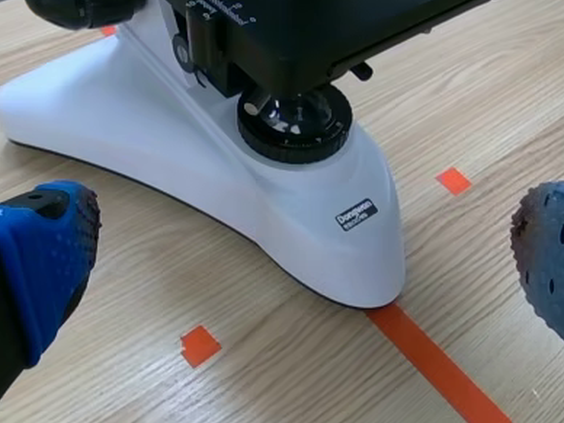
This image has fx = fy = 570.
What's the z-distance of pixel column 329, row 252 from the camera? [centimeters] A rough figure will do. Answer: It's about 31 centimeters away.
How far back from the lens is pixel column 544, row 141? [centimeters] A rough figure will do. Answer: The camera is 44 centimeters from pixel column 544, row 141.
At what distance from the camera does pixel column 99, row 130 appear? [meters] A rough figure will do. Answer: Pixel column 99, row 130 sits about 0.36 meters away.
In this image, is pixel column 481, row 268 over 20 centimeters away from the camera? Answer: yes
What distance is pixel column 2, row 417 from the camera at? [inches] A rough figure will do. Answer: Around 11 inches.
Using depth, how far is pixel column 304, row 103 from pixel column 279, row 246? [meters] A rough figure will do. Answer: Close to 0.08 meters.
